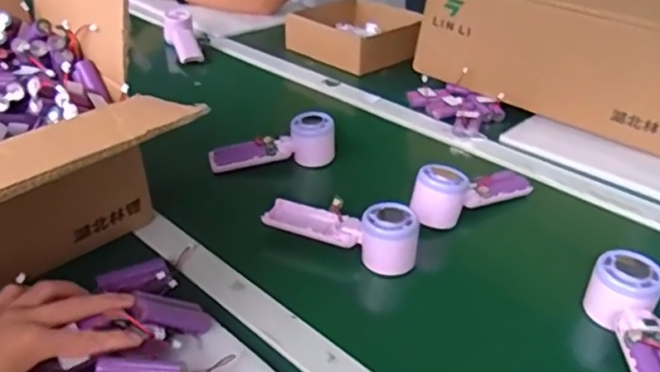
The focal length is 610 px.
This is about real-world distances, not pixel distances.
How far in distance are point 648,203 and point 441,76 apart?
0.357 metres

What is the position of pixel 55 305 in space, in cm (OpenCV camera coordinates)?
(-21.0, 9.2, 45.1)

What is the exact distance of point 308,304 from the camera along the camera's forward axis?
649 mm

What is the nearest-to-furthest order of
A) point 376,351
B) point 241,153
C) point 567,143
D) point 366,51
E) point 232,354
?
point 232,354
point 376,351
point 241,153
point 567,143
point 366,51

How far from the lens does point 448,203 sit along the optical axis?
669mm

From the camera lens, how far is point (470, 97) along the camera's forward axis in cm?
96.7

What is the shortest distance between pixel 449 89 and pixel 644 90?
0.275 meters

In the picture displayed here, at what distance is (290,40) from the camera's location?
1185 mm

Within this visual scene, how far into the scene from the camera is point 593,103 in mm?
853

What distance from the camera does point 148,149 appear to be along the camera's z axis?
1.165 metres

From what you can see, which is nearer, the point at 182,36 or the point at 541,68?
the point at 541,68

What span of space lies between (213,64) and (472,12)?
0.493 metres

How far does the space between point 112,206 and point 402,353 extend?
1.083ft

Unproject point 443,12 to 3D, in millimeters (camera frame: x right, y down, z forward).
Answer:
(172, -266, 944)

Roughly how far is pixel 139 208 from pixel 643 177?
0.629m

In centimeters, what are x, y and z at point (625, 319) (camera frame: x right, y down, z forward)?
(25.5, 11.5, 54.5)

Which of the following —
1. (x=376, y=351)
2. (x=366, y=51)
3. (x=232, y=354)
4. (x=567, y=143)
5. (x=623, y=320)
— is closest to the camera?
(x=232, y=354)

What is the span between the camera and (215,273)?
596 millimetres

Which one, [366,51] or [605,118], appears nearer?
[605,118]

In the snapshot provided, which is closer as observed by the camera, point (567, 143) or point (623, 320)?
point (623, 320)

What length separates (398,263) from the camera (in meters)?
0.615

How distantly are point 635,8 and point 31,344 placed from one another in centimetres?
76.7

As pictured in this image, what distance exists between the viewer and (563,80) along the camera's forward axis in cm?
87.0
